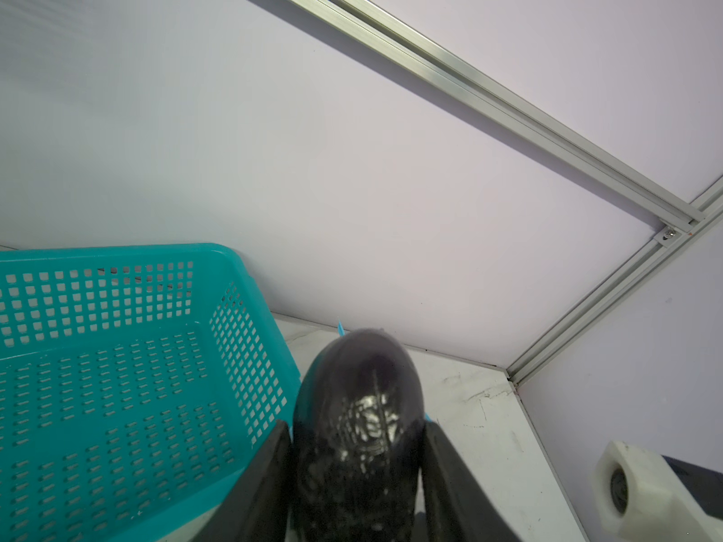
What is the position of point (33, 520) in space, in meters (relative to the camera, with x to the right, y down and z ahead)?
(-0.261, 0.186, 0.243)

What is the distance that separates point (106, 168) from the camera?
1.179 ft

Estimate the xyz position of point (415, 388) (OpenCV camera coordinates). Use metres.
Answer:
(0.015, 0.031, 0.086)

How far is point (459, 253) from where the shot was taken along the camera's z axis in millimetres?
483

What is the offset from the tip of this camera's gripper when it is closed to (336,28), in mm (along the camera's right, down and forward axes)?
(-22, -261, 186)

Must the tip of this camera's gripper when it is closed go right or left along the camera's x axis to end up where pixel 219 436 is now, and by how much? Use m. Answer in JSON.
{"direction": "left", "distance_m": 0.157}

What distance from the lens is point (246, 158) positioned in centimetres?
36.7

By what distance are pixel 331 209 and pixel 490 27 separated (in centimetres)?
25.5

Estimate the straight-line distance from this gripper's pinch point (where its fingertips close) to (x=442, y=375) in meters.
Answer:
0.509

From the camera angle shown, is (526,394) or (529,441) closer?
(529,441)

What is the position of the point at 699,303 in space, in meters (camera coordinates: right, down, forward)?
(0.498, 0.045, 0.450)

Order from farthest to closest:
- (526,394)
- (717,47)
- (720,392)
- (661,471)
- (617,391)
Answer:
(526,394), (617,391), (720,392), (717,47), (661,471)

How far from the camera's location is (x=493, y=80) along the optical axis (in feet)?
1.041

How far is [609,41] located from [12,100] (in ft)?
2.074

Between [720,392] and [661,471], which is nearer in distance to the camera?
[661,471]

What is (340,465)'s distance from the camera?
0.242 ft

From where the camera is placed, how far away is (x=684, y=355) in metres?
0.451

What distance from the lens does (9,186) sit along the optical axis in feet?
1.182

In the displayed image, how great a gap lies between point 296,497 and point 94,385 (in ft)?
1.194

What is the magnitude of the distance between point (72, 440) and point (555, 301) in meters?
0.708

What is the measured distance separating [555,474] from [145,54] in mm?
785

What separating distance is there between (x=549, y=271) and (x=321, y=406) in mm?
562

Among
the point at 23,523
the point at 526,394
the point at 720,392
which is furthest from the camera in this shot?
the point at 526,394

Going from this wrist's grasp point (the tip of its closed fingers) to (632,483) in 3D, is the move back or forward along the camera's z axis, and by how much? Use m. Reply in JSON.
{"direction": "forward", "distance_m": 0.039}

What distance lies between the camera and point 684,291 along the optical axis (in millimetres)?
469

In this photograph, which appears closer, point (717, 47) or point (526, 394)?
point (717, 47)

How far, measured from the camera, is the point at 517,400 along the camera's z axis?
605mm
